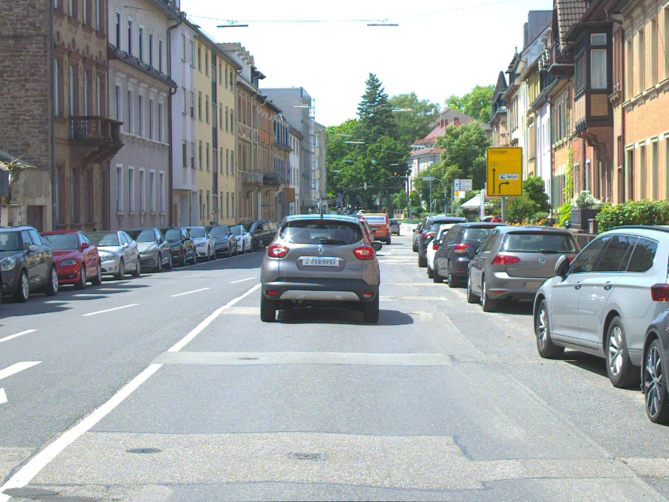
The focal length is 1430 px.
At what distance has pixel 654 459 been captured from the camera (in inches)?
357

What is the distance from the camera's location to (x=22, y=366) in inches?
580

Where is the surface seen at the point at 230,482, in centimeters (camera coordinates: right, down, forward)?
(-58, 130, 807)

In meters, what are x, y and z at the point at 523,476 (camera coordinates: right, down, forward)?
(1.11, 1.31, 8.40)

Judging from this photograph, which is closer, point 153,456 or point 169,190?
point 153,456

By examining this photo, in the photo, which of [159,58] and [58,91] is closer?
[58,91]

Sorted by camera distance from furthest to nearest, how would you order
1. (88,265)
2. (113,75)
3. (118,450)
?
(113,75) > (88,265) > (118,450)

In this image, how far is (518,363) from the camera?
1477cm

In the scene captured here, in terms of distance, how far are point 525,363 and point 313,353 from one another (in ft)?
7.43

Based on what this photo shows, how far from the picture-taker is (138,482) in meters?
8.12

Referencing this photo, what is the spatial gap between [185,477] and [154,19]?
5722 centimetres

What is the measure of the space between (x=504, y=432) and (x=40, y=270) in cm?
2018

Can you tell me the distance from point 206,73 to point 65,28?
1050 inches

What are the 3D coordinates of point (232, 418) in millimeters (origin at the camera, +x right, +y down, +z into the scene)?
(-752, 1230, 10601)

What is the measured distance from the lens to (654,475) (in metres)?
8.38

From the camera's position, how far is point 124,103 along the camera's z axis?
57.6 meters

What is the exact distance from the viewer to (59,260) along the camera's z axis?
3061 centimetres

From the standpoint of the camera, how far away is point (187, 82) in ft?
232

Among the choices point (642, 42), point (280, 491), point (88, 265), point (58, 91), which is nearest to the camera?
point (280, 491)

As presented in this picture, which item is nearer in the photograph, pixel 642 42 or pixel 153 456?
pixel 153 456

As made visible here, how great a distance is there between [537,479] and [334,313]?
1366cm

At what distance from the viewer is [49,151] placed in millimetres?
48185

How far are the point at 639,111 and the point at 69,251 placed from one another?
19.2 metres
